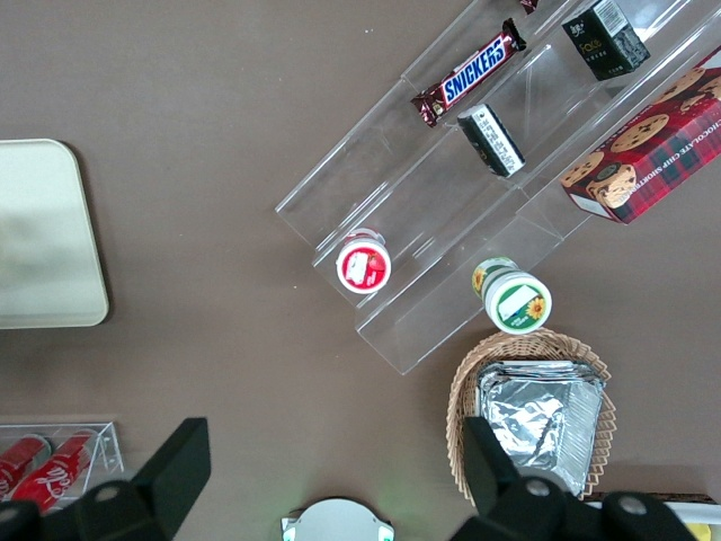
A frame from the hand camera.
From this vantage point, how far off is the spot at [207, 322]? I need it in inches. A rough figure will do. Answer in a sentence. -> The camera is separated from the spot at [207, 322] by 25 inches.
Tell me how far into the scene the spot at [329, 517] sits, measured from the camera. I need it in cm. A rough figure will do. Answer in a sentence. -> From the lens, the spot at [329, 517] is about 70 centimetres away.
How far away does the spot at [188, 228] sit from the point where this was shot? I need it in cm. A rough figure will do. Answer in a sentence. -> The distance from the camera to the spot at [188, 228] is 60 centimetres.
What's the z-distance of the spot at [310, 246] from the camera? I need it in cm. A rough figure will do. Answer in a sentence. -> The distance between the lens and the spot at [310, 246] is 60 centimetres.
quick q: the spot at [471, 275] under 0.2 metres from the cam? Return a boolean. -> False
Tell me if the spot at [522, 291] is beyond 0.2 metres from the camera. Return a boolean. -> True
